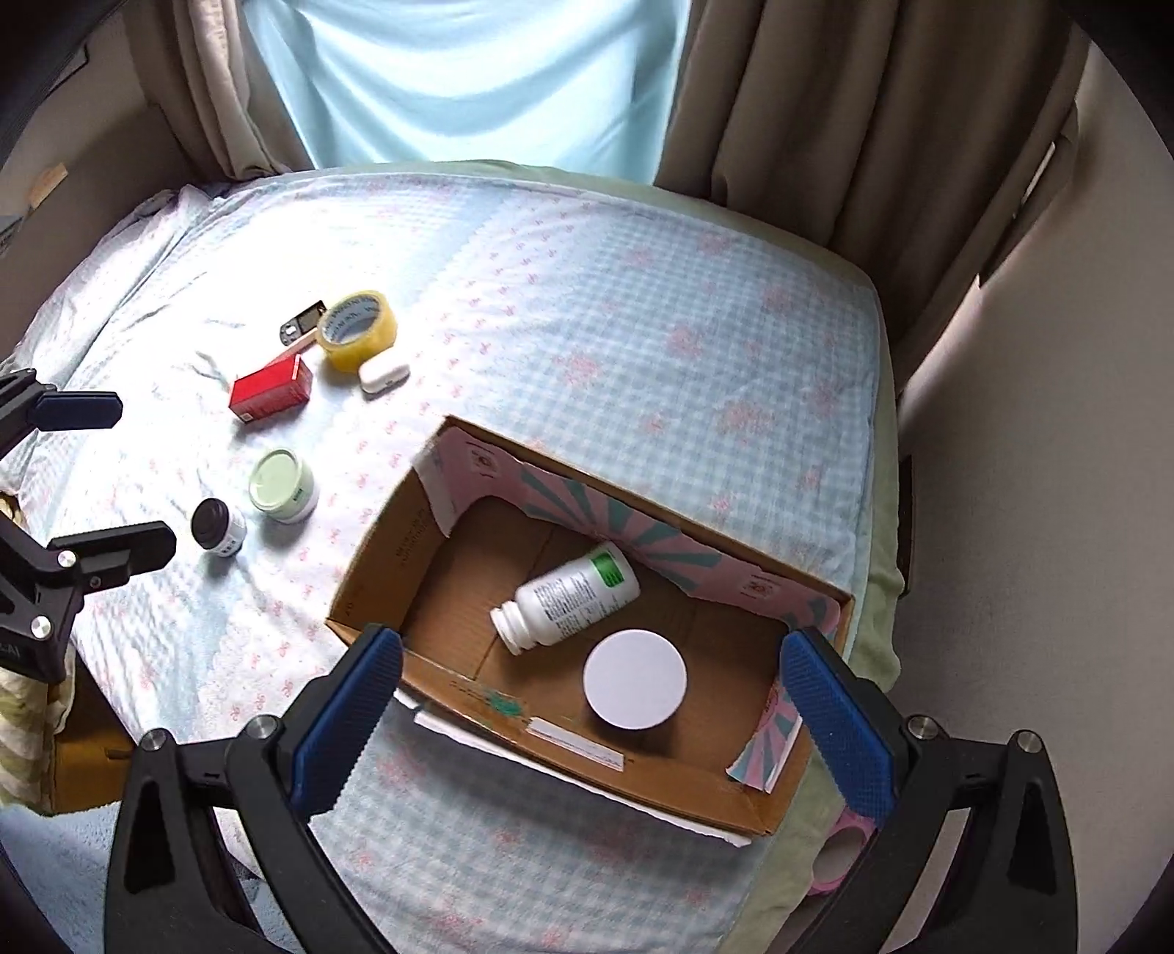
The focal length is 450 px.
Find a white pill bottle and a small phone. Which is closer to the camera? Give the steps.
White pill bottle: at (569, 599), depth ≈ 31.3 cm
Small phone: at (301, 323), depth ≈ 46.5 cm
Comparison: 31.3 < 46.5
Closer: white pill bottle
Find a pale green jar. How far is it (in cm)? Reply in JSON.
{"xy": [283, 486], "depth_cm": 35.7}
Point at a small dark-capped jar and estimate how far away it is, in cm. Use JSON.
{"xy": [217, 525], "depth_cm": 33.7}
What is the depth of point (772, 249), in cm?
53.2
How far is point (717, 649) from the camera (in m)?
0.338
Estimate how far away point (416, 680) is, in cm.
24.6
